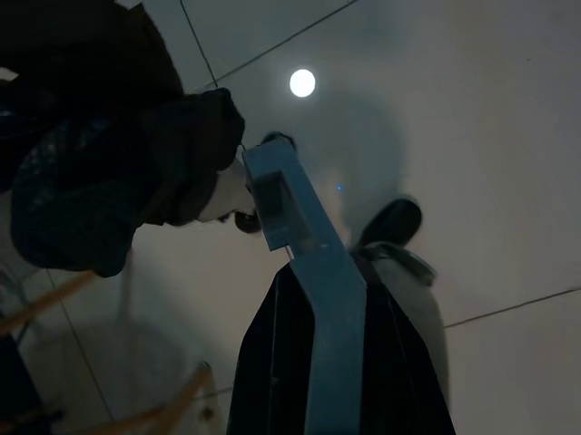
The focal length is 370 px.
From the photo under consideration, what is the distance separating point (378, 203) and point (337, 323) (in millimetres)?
584

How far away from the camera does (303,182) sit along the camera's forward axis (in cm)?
11.1

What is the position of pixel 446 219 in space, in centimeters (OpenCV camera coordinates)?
(25.9, 1.0, 60.9)

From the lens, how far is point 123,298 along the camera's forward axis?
828 mm

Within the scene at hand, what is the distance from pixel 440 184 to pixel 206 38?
496 millimetres

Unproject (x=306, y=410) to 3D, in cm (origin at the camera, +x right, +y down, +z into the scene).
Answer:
(0.3, 3.5, 6.5)

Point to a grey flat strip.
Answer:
(285, 218)

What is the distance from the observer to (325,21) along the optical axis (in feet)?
2.078

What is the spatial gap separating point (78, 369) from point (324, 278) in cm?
102.7

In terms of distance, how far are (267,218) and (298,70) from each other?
1.863 feet

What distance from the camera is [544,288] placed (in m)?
0.592

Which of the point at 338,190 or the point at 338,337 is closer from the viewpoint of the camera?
the point at 338,337

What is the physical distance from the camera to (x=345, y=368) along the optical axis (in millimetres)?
69

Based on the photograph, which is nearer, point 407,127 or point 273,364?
point 273,364

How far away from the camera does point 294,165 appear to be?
0.117 metres

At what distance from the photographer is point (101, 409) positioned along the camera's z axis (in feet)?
2.891

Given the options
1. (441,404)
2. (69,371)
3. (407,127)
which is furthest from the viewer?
(69,371)

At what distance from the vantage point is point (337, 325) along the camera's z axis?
0.240 ft
